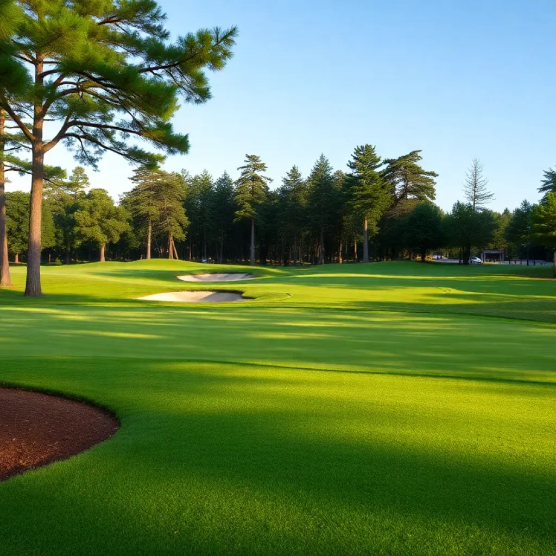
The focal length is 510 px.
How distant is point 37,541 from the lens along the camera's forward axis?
3006mm

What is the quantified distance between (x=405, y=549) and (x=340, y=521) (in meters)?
0.46

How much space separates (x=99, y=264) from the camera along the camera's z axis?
6488cm

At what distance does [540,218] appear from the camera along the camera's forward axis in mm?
52406

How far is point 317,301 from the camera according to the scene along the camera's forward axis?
28.1m

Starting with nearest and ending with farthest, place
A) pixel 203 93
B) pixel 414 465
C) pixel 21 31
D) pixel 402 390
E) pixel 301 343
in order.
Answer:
pixel 414 465 < pixel 402 390 < pixel 301 343 < pixel 21 31 < pixel 203 93

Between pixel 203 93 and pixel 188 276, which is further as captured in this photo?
pixel 188 276

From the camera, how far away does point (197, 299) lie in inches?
1307

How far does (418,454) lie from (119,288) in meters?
34.5

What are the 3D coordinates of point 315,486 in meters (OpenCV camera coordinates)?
(0.27, 1.51, 3.66)

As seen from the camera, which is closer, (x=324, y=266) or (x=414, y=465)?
(x=414, y=465)

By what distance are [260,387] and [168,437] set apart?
2045 mm

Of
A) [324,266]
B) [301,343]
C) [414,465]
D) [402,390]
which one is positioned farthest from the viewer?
[324,266]

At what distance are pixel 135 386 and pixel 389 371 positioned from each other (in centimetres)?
390

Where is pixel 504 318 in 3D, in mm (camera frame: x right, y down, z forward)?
(9913, 1797, 22156)

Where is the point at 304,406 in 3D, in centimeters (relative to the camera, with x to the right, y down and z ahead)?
(30, 145, 569)

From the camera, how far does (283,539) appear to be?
298 centimetres

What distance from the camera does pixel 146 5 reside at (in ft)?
75.8

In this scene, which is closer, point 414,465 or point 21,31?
point 414,465

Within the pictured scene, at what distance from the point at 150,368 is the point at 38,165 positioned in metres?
21.8

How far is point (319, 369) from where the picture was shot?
26.3ft

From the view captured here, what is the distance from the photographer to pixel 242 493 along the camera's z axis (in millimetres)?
3549

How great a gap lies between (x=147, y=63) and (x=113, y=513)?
61.1 feet
